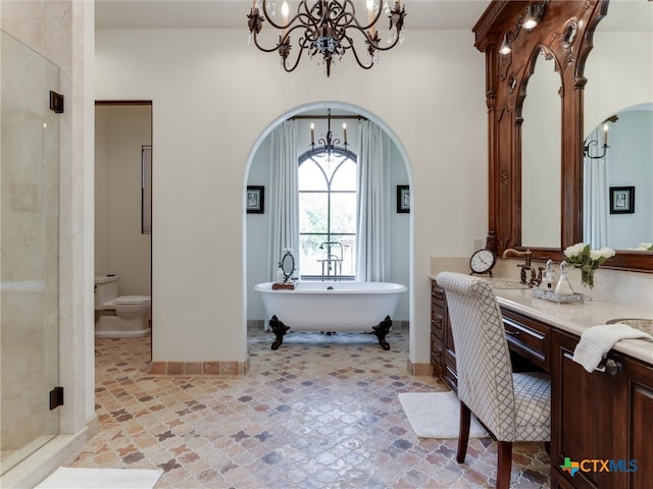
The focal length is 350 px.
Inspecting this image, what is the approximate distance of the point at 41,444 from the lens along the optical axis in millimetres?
1904

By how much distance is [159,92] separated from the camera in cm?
312

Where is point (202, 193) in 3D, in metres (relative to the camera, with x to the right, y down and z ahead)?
(-1.12, -0.46, 3.13)

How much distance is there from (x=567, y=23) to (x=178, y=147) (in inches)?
119

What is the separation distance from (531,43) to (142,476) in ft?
12.1

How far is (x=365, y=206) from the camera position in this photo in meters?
4.71

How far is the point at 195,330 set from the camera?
10.3 feet

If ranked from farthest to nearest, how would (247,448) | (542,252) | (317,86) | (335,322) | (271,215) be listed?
(271,215)
(335,322)
(317,86)
(542,252)
(247,448)

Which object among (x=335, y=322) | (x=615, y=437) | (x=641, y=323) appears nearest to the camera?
(x=615, y=437)

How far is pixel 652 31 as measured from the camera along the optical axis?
1679 mm

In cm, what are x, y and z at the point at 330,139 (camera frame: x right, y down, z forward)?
(4, -128, 422)

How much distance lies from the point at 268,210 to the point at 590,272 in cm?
376

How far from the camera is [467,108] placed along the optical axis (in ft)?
10.3

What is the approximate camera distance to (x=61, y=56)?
205 cm

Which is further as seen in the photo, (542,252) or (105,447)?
(542,252)

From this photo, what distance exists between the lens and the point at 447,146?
3.15 m

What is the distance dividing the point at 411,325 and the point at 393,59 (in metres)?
2.42

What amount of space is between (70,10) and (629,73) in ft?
10.3

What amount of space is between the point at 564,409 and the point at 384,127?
2.53 meters

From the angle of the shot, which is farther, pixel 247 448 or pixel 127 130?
pixel 127 130

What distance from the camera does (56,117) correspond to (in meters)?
2.03

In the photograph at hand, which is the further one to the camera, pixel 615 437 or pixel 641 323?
pixel 641 323

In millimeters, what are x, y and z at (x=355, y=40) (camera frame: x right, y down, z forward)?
(259, -1823, 3098)
